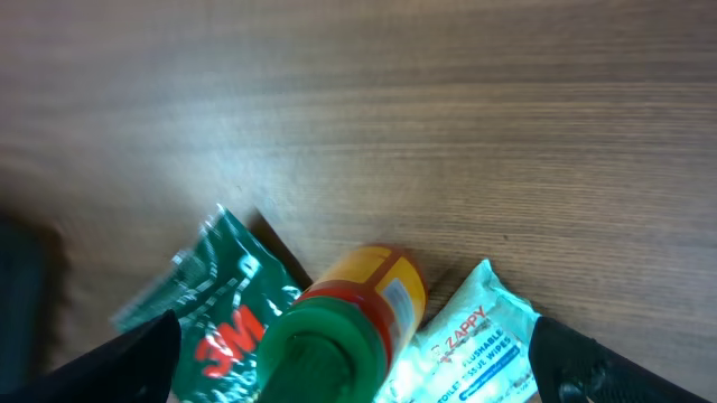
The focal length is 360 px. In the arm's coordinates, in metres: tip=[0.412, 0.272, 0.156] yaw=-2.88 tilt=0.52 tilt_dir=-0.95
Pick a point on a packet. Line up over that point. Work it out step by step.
Packet: at (227, 289)
Spot straight below the gripper: (394, 275)
Error right in the picture ~ -0.129 m
Error up in the picture ~ -0.022 m
Picture right, in the arm's axes = (cos(yaw), sin(yaw)) = (cos(-2.88), sin(-2.88)) = (-0.966, -0.259)
Picture up, in the arm's axes = (-sin(yaw), cos(yaw)) = (0.259, -0.966)
Move = error right * picture right + error up * picture up = -0.129 * (-0.966, -0.259) + (-0.022) * (0.259, -0.966) = (0.119, 0.055) m
Goal = tip + move = (0.412, 0.272) + (0.119, 0.055) = (0.531, 0.327) m
Distance to move = sqrt(0.119**2 + 0.055**2) = 0.131 m
Lined up to begin with (within 0.02 m)? 0.131 >= 0.02, so no
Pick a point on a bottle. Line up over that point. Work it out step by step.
Bottle: at (337, 337)
Spot straight below the gripper: (394, 275)
Error right in the picture ~ -0.016 m
Error up in the picture ~ -0.016 m
Picture right, in the arm's axes = (cos(yaw), sin(yaw)) = (cos(-2.88), sin(-2.88)) = (-0.966, -0.259)
Picture up, in the arm's axes = (-sin(yaw), cos(yaw)) = (0.259, -0.966)
Move = error right * picture right + error up * picture up = -0.016 * (-0.966, -0.259) + (-0.016) * (0.259, -0.966) = (0.011, 0.020) m
Goal = tip + move = (0.412, 0.272) + (0.011, 0.020) = (0.423, 0.292) m
Distance to move = sqrt(0.011**2 + 0.020**2) = 0.023 m
Lined up to begin with (within 0.02 m)? 0.023 >= 0.02, so no
